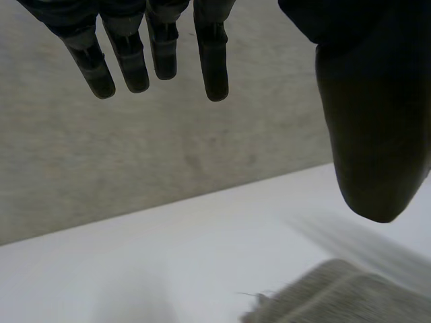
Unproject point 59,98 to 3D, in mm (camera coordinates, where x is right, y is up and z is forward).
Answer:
(-349, 145, 585)

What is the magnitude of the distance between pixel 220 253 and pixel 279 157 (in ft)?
1.397

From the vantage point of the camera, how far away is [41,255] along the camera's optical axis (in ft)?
1.801

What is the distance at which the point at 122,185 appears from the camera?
0.673 m

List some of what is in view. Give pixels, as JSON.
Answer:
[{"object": "towel", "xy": [350, 296]}]

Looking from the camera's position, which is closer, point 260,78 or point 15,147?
point 15,147

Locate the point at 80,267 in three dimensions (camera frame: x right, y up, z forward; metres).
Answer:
(-0.255, -0.197, 0.496)

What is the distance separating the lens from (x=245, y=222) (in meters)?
0.582

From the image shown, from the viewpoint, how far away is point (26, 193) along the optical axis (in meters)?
0.600

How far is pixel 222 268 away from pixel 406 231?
0.350m

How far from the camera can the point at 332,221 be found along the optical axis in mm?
548

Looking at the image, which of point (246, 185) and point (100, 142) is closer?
point (100, 142)

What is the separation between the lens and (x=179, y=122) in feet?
2.269

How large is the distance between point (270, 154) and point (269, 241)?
0.356 metres

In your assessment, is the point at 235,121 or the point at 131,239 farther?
the point at 235,121

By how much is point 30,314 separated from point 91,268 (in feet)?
0.356

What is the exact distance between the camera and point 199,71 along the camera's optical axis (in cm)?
68.2

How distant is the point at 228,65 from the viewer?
706 millimetres
